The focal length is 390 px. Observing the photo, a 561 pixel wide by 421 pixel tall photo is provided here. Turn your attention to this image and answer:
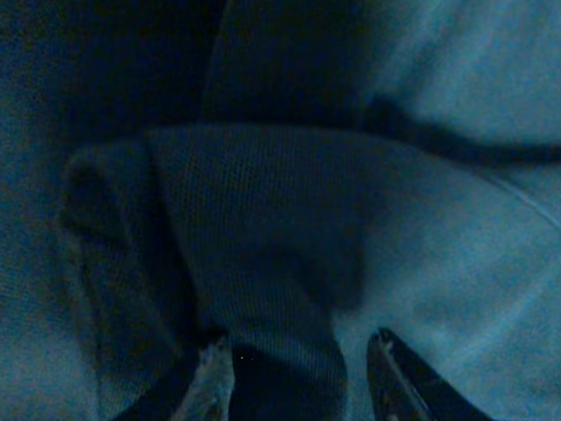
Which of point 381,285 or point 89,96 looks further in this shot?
point 381,285

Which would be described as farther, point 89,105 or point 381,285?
point 381,285

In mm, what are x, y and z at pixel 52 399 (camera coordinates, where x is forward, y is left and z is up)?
(117, 67, -55)

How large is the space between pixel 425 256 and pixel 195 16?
0.102 meters

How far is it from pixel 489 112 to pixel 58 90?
13.9 centimetres

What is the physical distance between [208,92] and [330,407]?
0.093m

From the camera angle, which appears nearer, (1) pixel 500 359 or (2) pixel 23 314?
(2) pixel 23 314

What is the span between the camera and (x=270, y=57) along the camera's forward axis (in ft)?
0.358

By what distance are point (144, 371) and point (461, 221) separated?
0.112m

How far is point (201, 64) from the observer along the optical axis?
0.358 feet

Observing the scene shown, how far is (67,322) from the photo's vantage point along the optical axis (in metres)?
0.114

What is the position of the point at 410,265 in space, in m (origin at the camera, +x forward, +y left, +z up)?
(0.131, -0.044, -0.019)

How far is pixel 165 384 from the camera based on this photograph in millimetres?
66

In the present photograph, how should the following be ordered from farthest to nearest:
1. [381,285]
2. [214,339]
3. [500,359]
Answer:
[500,359] > [381,285] > [214,339]

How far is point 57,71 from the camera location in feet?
0.323

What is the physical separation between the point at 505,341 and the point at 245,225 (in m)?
0.131

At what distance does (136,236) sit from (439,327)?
11.2 centimetres

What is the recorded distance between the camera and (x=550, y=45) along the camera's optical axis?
14.1 centimetres

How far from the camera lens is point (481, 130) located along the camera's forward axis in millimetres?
140

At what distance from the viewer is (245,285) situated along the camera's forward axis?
10.5 centimetres

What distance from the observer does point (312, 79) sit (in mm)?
113

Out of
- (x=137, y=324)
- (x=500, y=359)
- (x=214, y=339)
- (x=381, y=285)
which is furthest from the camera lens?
(x=500, y=359)

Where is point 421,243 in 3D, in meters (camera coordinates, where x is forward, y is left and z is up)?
(0.129, -0.048, -0.011)
